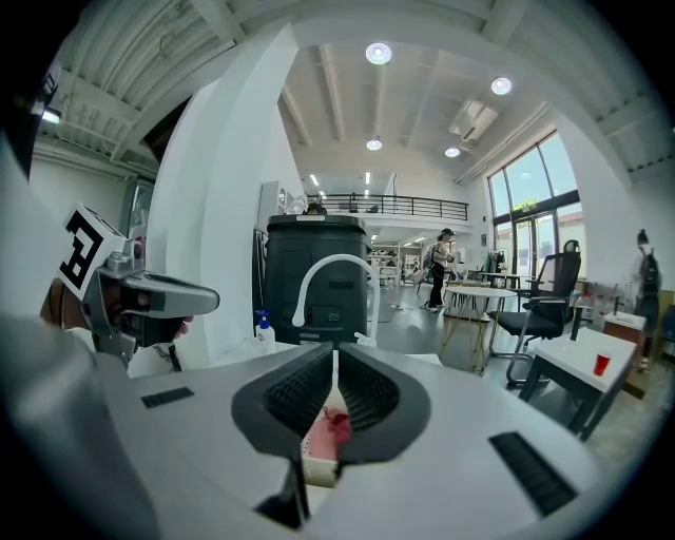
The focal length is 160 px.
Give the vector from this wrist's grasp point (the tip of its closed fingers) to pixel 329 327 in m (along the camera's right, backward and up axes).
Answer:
(-0.039, -0.629, -0.238)

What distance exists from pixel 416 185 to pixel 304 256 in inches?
236.99

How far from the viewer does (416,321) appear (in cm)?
227.8

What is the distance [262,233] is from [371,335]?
3.581 feet

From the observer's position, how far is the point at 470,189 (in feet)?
14.895

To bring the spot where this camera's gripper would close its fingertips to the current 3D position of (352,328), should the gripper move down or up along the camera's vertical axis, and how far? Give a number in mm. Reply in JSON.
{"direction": "down", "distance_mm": 249}

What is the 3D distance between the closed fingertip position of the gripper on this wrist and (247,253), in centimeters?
57.7

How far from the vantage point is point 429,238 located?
5625mm

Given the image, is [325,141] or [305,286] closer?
[305,286]

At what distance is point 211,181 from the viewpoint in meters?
0.350

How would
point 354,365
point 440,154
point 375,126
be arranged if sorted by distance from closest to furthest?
point 354,365 → point 375,126 → point 440,154

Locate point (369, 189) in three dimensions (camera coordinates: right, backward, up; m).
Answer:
(1.194, -5.804, 3.037)

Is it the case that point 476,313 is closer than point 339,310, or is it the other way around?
point 339,310

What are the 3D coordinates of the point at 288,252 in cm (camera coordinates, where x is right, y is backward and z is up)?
(-24.3, -74.3, 6.9)

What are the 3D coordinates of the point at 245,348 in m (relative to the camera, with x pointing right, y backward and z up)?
(-0.336, -0.485, -0.293)

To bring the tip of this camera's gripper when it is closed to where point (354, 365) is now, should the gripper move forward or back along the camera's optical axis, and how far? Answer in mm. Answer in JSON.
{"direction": "back", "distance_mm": 22}

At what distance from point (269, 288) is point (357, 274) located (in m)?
0.442

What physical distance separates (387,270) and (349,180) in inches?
143.55

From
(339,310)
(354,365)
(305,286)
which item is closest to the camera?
(354,365)

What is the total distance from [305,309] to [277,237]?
376 millimetres

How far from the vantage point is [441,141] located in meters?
3.877

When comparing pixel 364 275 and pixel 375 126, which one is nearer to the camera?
pixel 364 275

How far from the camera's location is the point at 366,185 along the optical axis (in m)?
5.675

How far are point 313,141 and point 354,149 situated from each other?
151.9cm

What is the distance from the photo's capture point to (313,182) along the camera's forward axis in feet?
19.093

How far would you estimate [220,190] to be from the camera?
1.287 ft

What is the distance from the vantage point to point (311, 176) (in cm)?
564.1
